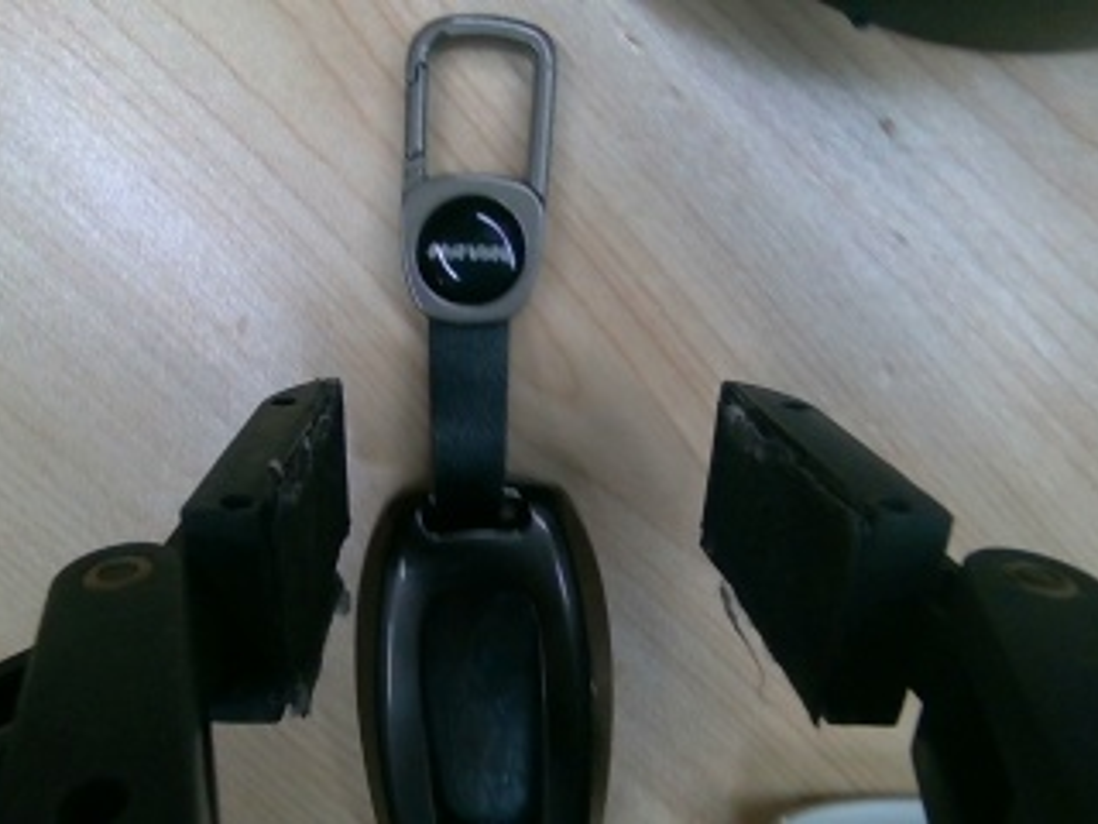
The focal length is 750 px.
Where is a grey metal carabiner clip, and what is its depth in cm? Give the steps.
Location: (471, 214)
Endpoints: (407, 166), (547, 170)
Span in pixels = sqrt((547 - 407)**2 + (170 - 166)**2) = 140 px
True span ~ 2.1 cm
Depth = focal length * true span / span in pixels = 750 * 2.1 / 140 = 11.2 cm
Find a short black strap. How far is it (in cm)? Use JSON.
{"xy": [468, 348], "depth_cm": 11.1}
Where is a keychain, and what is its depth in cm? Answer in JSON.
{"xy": [482, 602], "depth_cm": 9.8}
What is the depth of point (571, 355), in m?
0.121
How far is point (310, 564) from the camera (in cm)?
8.2
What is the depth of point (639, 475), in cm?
12.6
